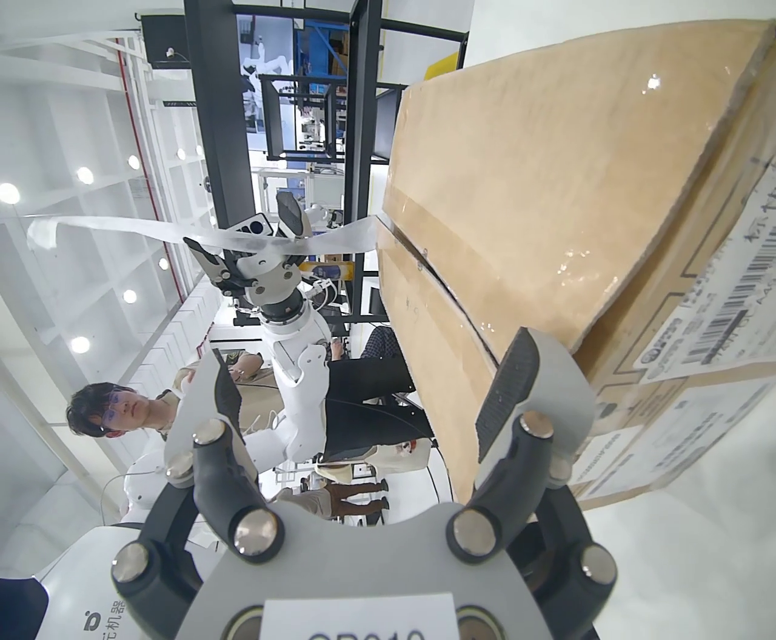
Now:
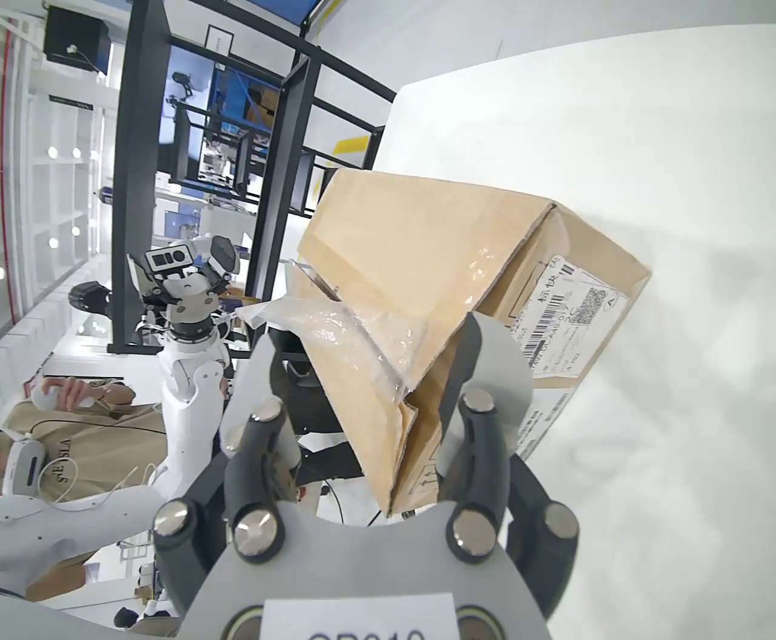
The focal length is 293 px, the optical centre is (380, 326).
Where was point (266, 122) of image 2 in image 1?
[348, 72]
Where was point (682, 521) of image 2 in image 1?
out of view
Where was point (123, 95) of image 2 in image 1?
[196, 81]
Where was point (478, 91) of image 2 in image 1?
out of view
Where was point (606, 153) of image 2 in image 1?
out of view
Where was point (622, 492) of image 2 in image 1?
out of view
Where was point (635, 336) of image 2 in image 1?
out of view
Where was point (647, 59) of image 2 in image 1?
out of view
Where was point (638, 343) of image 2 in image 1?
out of view
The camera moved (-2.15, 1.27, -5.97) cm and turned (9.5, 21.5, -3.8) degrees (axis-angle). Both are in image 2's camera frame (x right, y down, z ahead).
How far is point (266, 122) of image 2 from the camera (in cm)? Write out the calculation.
Same point in image 1: (348, 72)
Lens distortion: too large to triangulate
Depth: about 241.9 cm
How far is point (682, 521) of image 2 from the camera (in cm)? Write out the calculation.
Same point in image 1: out of view, so can't triangulate
Depth: about 19.1 cm
